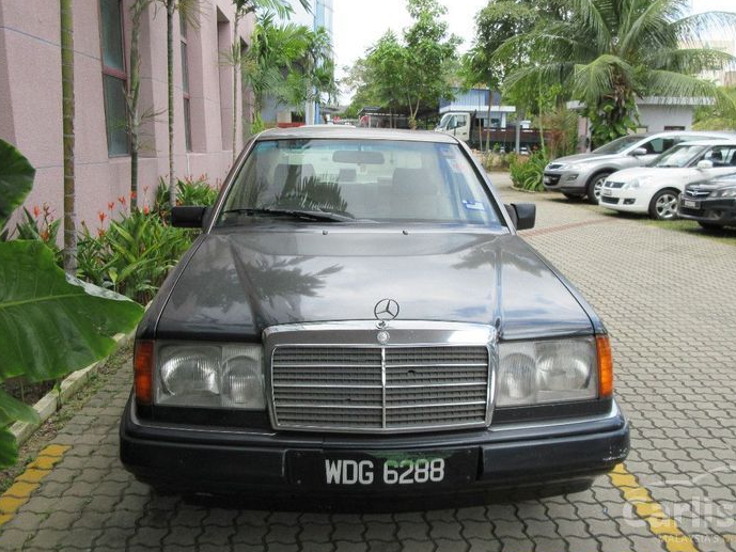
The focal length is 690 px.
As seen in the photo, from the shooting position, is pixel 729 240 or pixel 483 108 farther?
pixel 483 108

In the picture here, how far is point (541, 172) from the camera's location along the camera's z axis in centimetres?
2036

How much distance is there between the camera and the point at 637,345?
18.8ft

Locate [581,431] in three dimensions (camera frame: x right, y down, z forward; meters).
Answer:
(0.78, 0.57, 2.51)

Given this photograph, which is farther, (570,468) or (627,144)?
(627,144)

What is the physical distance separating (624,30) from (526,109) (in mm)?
7439

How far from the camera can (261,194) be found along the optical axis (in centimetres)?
392

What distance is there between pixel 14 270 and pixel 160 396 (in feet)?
2.18

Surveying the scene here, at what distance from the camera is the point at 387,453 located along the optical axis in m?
2.35

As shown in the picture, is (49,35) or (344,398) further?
(49,35)

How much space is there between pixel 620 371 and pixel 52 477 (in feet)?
12.5

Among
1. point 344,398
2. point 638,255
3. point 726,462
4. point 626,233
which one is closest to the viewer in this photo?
point 344,398

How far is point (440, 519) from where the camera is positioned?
121 inches

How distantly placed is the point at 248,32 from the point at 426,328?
60.6 feet

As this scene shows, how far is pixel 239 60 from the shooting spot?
1445 centimetres

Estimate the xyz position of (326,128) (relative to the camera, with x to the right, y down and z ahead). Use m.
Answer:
(-0.27, -0.96, 4.49)

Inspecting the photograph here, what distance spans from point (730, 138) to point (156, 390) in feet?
50.9

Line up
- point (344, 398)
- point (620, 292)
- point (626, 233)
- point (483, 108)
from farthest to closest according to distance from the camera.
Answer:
point (483, 108)
point (626, 233)
point (620, 292)
point (344, 398)

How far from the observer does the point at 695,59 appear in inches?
693

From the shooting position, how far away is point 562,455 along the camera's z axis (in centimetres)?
246

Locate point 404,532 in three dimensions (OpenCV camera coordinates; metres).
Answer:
(0.16, 1.10, 2.98)

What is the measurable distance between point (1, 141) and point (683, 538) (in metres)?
3.04

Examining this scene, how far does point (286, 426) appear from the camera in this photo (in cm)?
243
